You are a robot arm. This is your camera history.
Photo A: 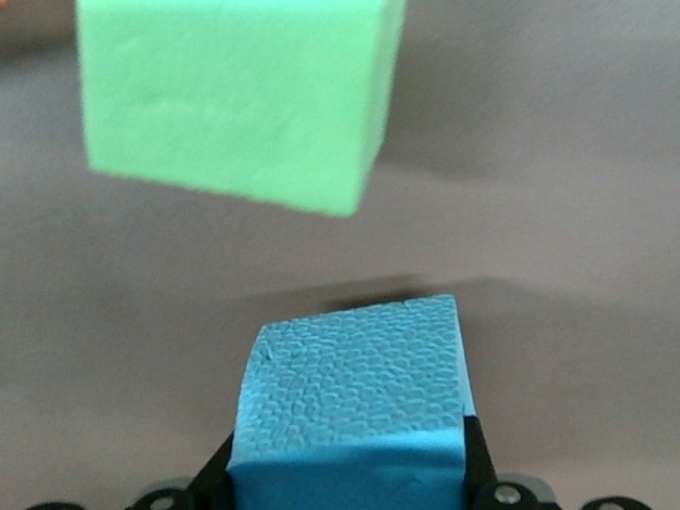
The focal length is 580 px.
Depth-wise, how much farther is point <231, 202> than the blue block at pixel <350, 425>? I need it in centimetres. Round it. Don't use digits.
seven centimetres
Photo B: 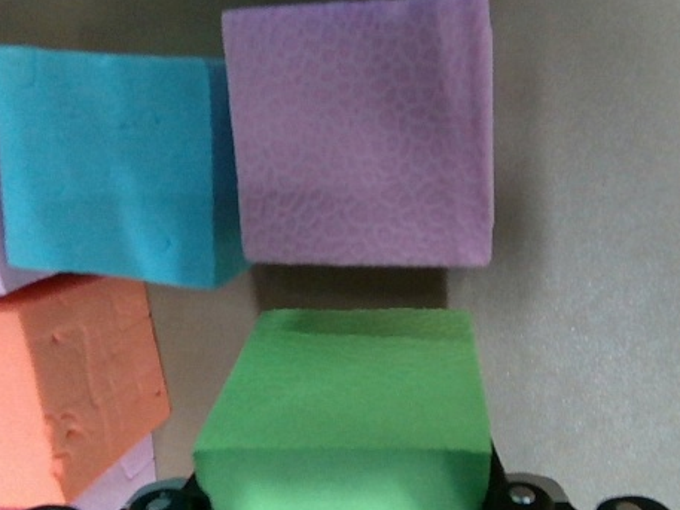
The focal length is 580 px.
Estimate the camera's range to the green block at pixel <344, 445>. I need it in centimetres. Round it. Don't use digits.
eleven centimetres
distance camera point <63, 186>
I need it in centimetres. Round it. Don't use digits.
fifteen centimetres
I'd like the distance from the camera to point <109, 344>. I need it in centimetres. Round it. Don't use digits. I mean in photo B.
twenty centimetres
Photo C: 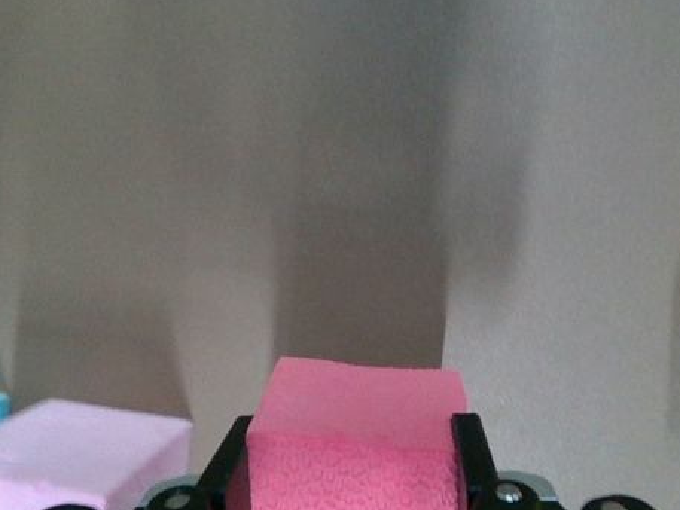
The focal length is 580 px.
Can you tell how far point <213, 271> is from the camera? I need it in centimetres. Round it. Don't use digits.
twenty-three centimetres
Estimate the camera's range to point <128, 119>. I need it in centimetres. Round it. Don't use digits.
twenty-three centimetres
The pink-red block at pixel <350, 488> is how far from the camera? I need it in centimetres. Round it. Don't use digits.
fourteen centimetres
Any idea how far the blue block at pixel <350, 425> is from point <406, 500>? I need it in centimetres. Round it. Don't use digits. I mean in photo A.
two centimetres
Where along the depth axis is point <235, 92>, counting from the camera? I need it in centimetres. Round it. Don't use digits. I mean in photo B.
thirteen centimetres
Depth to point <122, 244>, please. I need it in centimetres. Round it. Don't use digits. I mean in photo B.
fifteen centimetres
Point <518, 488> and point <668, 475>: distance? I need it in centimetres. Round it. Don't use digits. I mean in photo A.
thirteen centimetres
